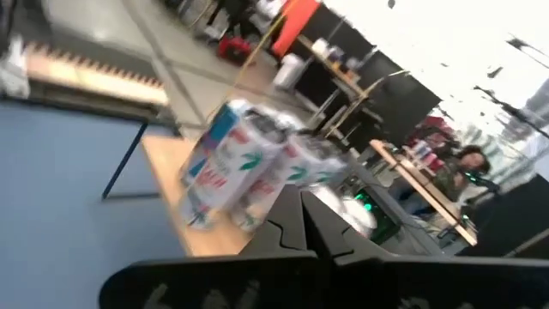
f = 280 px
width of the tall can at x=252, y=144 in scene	5.7 centimetres
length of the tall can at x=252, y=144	16.0 centimetres
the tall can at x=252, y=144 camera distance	28.4 centimetres
